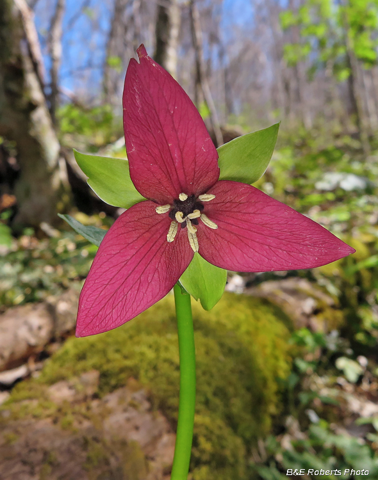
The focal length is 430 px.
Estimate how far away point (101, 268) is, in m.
0.115
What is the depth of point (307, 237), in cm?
11.7
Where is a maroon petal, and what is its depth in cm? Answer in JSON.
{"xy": [164, 134], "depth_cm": 11.8}
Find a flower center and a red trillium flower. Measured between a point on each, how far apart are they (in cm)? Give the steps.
Flower center: pixel (187, 216), depth ≈ 12.4 cm
Red trillium flower: pixel (186, 212), depth ≈ 12.6 cm
Gap across the image ≈ 0.1 cm
Depth gap = 12.6 - 12.4 = 0.2 cm
Distance = √(gap across the image² + depth gap²) = √(0.1² + 0.2²) = 0.2 cm
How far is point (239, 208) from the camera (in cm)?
12.5
